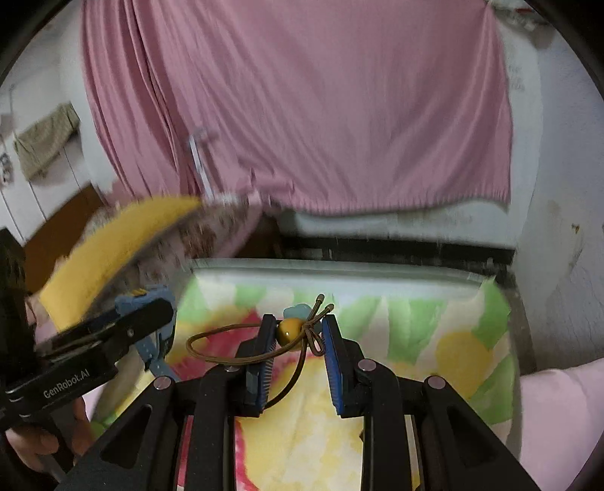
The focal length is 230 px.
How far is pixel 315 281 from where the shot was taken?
9.33 inches

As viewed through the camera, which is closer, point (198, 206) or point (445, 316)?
point (445, 316)

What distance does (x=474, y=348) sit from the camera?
0.485ft

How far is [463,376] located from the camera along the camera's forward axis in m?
0.137

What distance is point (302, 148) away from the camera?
0.963 meters

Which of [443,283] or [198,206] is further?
[198,206]

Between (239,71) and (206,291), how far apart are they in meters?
1.012

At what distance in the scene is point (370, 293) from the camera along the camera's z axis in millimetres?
222

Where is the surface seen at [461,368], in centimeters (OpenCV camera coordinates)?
(13.5, 8.7, 14.2)

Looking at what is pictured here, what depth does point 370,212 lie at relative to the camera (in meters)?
1.102

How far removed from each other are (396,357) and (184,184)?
1.368 metres

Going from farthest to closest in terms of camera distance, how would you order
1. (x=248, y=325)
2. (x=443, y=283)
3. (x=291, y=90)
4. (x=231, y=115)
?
(x=231, y=115) > (x=291, y=90) > (x=248, y=325) > (x=443, y=283)

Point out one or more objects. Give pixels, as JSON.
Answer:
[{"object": "hair tie", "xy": [290, 328]}]

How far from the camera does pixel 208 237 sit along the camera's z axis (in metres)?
0.761

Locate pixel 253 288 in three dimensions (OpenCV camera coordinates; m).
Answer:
(-0.051, 0.029, 0.264)

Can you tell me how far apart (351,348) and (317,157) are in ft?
3.369

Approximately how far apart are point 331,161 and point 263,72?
0.519 meters

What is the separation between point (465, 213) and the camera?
2.970 ft
